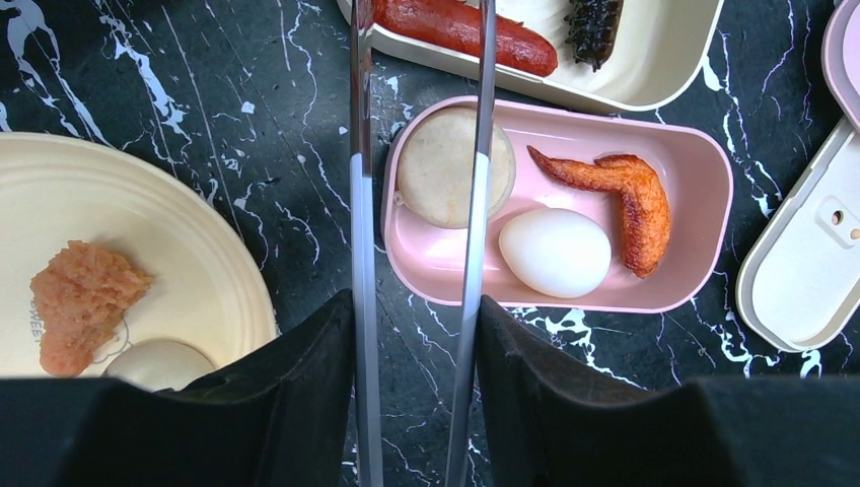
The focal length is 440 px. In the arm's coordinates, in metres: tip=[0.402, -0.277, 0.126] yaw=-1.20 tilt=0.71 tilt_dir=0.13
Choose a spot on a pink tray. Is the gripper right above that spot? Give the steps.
Pink tray: at (682, 152)
Spot straight below the gripper: (390, 260)
Error right in the image ≈ 0.168 m
Error up in the image ≈ 0.053 m
Image right, in the arm's axes = (cos(yaw), sin(yaw)) = (cos(-1.20), sin(-1.20)) = (0.362, -0.932)
Image up, in the arm's axes = (-sin(yaw), cos(yaw)) = (0.932, 0.362)
Move = error right × image right + error up × image up = 0.168 × (0.362, -0.932) + 0.053 × (0.932, 0.362) = (0.110, -0.137) m
Target = tip + move = (0.402, -0.277) + (0.110, -0.137) = (0.512, -0.414) m
Distance to move = √(0.110² + (-0.137)²) = 0.176 m
Lined up (within 0.02 m)? 0.176 ≥ 0.02, so no
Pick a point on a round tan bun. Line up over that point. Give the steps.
Round tan bun: at (437, 154)
Spot straight below the gripper: (390, 260)
Error right in the image ≈ 0.023 m
Error up in the image ≈ 0.050 m
Image right, in the arm's axes = (cos(yaw), sin(yaw)) = (cos(-1.20), sin(-1.20)) = (0.362, -0.932)
Image up, in the arm's axes = (-sin(yaw), cos(yaw)) = (0.932, 0.362)
Move = error right × image right + error up × image up = 0.023 × (0.362, -0.932) + 0.050 × (0.932, 0.362) = (0.055, -0.003) m
Target = tip + move = (0.402, -0.277) + (0.055, -0.003) = (0.457, -0.280) m
Distance to move = √(0.055² + (-0.003)²) = 0.055 m
Lined up to begin with (within 0.02 m)? 0.055 ≥ 0.02, so no
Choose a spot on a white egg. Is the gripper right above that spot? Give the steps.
White egg: at (554, 242)
Spot straight below the gripper: (390, 260)
Error right in the image ≈ 0.084 m
Error up in the image ≈ 0.006 m
Image right, in the arm's axes = (cos(yaw), sin(yaw)) = (cos(-1.20), sin(-1.20)) = (0.362, -0.932)
Image up, in the arm's axes = (-sin(yaw), cos(yaw)) = (0.932, 0.362)
Move = error right × image right + error up × image up = 0.084 × (0.362, -0.932) + 0.006 × (0.932, 0.362) = (0.036, -0.076) m
Target = tip + move = (0.402, -0.277) + (0.036, -0.076) = (0.438, -0.353) m
Distance to move = √(0.036² + (-0.076)²) = 0.084 m
Lined up (within 0.02 m)? 0.084 ≥ 0.02, so no
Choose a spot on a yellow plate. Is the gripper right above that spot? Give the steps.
Yellow plate: at (81, 193)
Spot straight below the gripper: (390, 260)
Error right in the image ≈ -0.143 m
Error up in the image ≈ 0.031 m
Image right, in the arm's axes = (cos(yaw), sin(yaw)) = (cos(-1.20), sin(-1.20)) = (0.362, -0.932)
Image up, in the arm's axes = (-sin(yaw), cos(yaw)) = (0.932, 0.362)
Move = error right × image right + error up × image up = -0.143 × (0.362, -0.932) + 0.031 × (0.932, 0.362) = (-0.023, 0.144) m
Target = tip + move = (0.402, -0.277) + (-0.023, 0.144) = (0.379, -0.133) m
Distance to move = √((-0.023)² + 0.144²) = 0.146 m
Lined up (within 0.02 m)? 0.146 ≥ 0.02, so no
